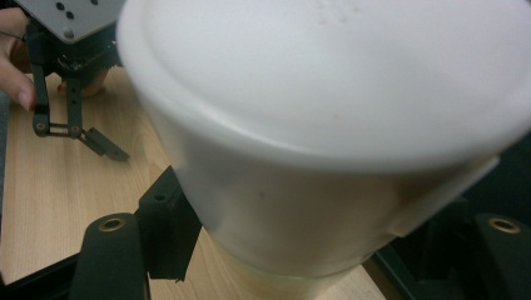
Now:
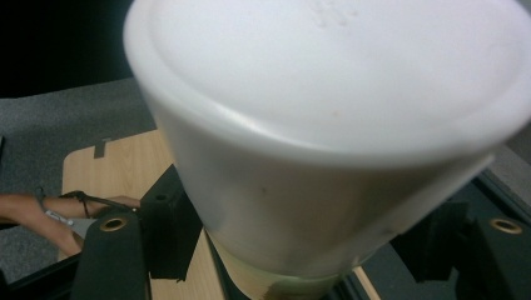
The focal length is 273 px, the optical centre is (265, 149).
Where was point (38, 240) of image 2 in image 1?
hidden
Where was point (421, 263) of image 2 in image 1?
on the gripper
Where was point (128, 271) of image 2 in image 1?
on the gripper
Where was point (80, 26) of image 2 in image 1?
out of view
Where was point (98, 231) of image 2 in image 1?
on the gripper
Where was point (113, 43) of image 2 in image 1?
out of view
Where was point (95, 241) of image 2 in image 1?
on the gripper
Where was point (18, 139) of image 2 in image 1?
out of view
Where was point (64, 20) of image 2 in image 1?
out of view
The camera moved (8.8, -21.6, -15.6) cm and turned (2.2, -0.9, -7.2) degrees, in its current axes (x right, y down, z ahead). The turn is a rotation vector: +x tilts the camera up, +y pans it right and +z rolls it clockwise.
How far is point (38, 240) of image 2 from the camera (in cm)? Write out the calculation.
In image 1: hidden, so can't triangulate
Depth by eye ≈ 109.2 cm
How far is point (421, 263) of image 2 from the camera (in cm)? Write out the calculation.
In image 1: it moves with the camera, so can't triangulate
Depth by eye ≈ 7.6 cm
